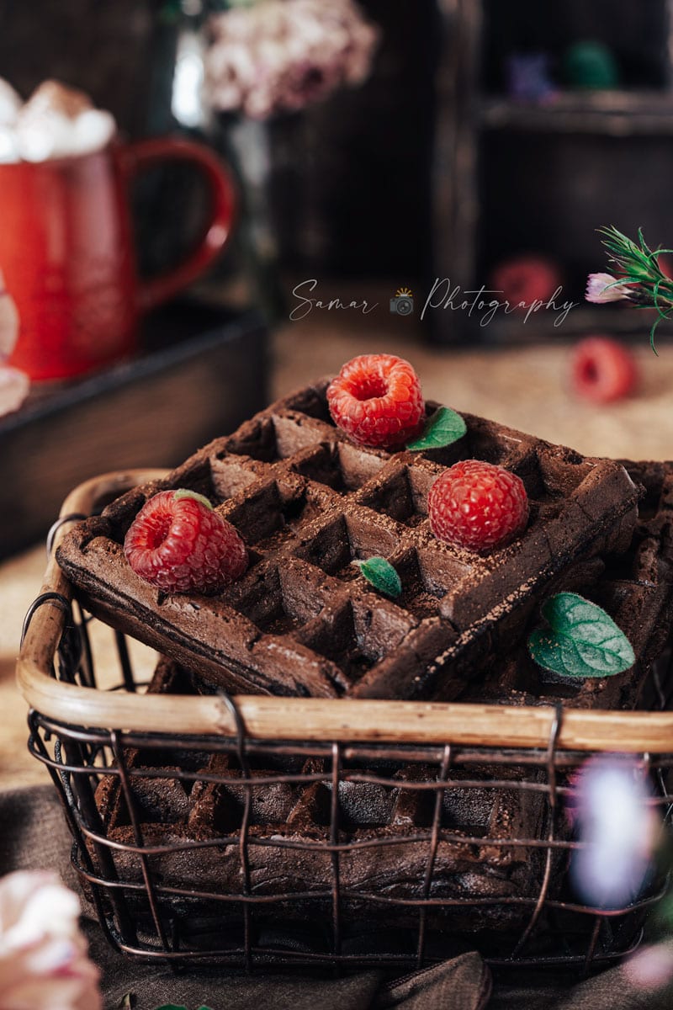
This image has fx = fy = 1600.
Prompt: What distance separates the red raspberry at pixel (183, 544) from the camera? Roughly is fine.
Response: 32 cm.

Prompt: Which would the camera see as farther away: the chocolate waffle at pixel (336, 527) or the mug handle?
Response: The mug handle.

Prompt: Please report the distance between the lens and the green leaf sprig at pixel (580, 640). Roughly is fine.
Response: 33 cm.

